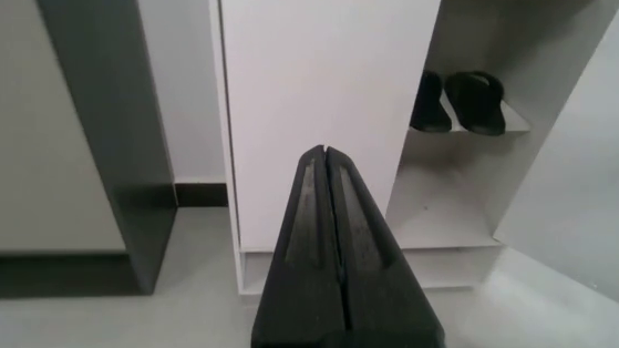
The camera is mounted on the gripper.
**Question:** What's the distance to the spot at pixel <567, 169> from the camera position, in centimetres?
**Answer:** 58.5cm.

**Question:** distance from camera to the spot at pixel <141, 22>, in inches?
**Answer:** Close to 27.2in.

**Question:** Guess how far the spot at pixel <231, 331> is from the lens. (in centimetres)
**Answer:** Somewhere near 72.7cm.

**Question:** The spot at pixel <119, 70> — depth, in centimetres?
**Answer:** Around 59.7cm.

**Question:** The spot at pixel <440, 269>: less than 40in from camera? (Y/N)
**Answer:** Y.

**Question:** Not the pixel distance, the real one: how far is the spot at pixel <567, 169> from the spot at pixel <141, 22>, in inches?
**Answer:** Roughly 31.5in in a straight line.

